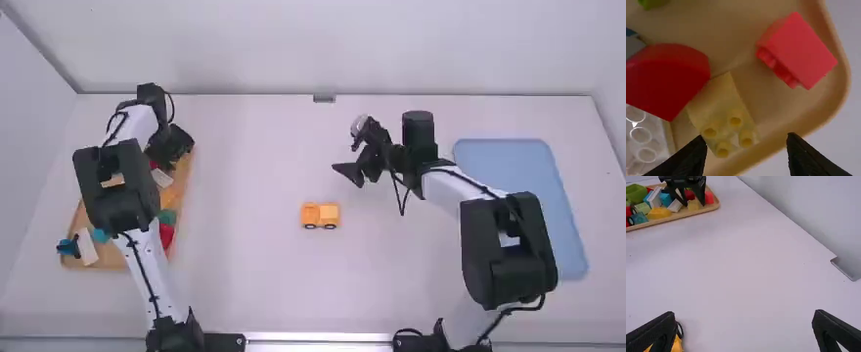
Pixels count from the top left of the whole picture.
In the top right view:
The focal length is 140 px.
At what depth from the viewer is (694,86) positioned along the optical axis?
2.53 inches

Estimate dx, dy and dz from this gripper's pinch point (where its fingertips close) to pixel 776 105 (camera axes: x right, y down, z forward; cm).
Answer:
(2.1, -2.2, 1.2)

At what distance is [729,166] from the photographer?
0.121 metres

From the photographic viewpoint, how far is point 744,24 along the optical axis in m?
0.087

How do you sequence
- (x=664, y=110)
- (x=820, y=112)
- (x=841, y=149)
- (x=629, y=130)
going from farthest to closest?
(x=841, y=149)
(x=820, y=112)
(x=629, y=130)
(x=664, y=110)

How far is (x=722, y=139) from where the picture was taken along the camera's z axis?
0.088m

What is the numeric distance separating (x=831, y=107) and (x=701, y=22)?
10.8 centimetres

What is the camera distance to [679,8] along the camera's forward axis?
81 mm

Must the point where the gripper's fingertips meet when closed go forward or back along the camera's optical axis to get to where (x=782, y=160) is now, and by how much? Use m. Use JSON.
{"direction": "forward", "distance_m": 0.035}

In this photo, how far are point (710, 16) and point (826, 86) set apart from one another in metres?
0.093

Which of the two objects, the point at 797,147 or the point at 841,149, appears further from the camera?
the point at 841,149

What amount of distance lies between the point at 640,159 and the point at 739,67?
3.64 inches

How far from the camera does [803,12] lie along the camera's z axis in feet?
0.287

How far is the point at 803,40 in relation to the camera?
0.207ft

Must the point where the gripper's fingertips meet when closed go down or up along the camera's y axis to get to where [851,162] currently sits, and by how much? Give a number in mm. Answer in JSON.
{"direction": "down", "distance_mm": 37}

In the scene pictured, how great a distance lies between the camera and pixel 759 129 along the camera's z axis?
0.113 metres

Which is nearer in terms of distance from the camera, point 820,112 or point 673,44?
point 673,44

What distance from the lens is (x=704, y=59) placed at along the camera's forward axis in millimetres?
79

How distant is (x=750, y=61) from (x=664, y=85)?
53mm

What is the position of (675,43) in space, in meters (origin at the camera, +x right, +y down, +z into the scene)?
(-0.042, -0.027, 0.085)

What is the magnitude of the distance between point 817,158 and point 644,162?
0.110m

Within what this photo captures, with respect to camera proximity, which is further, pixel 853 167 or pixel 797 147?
pixel 853 167

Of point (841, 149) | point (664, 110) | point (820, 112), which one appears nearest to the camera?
point (664, 110)

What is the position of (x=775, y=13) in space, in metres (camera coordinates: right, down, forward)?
(0.018, -0.047, 0.087)

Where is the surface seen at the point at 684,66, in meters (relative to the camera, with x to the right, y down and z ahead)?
(-0.026, -0.010, 0.060)

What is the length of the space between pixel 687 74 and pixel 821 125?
100 millimetres

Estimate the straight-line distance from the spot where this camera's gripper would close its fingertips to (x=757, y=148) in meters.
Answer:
0.028
